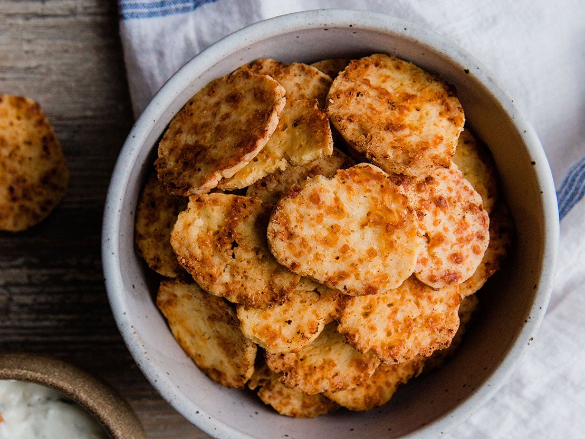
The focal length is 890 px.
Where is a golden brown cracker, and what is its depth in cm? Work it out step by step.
Location: (346, 231)
Endpoints: (270, 221), (420, 241)
Apparent span = √((420 - 270)² + (241 - 221)²) = 151 px
Real span ≈ 5.0 cm
Depth = focal length · real span / apparent span = 890 · 5.0 / 151 = 29.5 cm
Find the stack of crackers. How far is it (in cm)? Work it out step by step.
Location: (322, 230)
Endpoints: (175, 333), (464, 120)
Apparent span = √((464 - 175)² + (333 - 120)²) = 359 px
Real span ≈ 12.3 cm
Depth = focal length · real span / apparent span = 890 · 12.3 / 359 = 30.5 cm
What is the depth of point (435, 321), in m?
0.31
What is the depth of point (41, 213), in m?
0.38
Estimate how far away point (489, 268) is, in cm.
31.9
